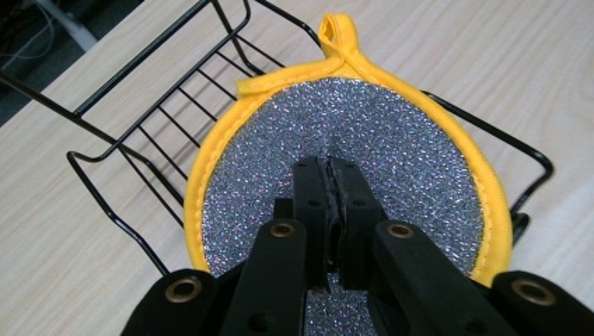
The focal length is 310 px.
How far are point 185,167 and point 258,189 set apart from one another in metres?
0.118

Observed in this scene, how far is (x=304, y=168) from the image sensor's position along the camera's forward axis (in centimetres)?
10.4

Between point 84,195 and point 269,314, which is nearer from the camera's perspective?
point 269,314

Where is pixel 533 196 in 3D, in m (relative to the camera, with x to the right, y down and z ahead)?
(0.127, 0.015, 0.163)

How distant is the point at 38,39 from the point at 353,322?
1.662 metres

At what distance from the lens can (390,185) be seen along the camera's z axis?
0.367 ft

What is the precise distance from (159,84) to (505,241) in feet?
0.837

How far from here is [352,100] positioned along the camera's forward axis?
0.383 feet

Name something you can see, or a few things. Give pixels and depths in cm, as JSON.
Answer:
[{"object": "round pot holder", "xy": [350, 132], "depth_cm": 11.7}]

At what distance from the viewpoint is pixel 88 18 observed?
1294 millimetres

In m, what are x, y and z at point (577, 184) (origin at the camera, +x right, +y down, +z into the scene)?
(0.149, 0.008, 0.160)

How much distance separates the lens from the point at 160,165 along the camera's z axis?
0.220 metres

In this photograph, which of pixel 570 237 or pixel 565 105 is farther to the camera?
pixel 565 105

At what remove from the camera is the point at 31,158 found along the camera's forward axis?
247 millimetres

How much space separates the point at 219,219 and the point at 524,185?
163 mm

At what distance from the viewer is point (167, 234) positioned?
7.80 inches

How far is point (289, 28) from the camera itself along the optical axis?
246mm

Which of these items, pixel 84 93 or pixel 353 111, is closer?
pixel 353 111
